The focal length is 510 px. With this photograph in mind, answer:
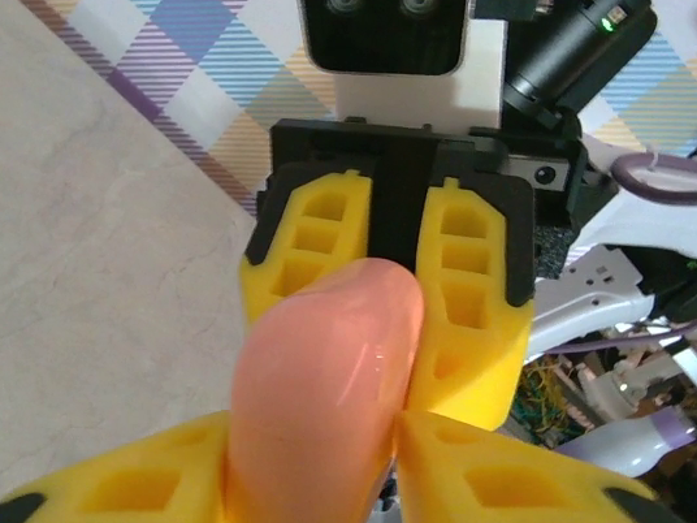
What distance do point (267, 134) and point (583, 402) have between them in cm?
98.1

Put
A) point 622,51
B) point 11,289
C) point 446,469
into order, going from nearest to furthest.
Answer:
point 446,469 < point 622,51 < point 11,289

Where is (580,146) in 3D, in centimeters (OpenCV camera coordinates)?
(6.7, -3.4, 15.1)

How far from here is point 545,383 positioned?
1.007 meters

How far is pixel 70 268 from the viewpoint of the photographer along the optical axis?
0.428 m

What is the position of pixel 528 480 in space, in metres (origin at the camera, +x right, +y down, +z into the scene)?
(0.023, 0.028, 0.067)

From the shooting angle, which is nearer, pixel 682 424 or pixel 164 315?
pixel 164 315

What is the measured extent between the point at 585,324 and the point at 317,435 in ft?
1.403

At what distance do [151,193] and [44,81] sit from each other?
174mm

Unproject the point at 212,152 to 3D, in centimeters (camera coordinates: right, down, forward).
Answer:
(-20.4, -16.3, 75.0)

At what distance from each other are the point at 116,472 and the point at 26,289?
1.280ft

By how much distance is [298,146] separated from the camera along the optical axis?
15.3 centimetres

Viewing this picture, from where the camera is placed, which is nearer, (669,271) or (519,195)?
(519,195)

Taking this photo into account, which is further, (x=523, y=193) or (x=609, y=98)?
(x=609, y=98)

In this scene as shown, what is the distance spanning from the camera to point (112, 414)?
37.9 centimetres

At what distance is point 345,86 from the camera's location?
0.157 metres

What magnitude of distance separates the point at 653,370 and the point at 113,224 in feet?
4.222

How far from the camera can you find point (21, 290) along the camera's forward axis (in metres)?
0.381

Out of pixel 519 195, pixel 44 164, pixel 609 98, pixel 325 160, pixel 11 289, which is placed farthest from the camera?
pixel 609 98

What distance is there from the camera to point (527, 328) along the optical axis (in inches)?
4.14

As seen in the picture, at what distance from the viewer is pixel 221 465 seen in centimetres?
7.1

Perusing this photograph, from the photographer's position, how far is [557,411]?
1010 millimetres
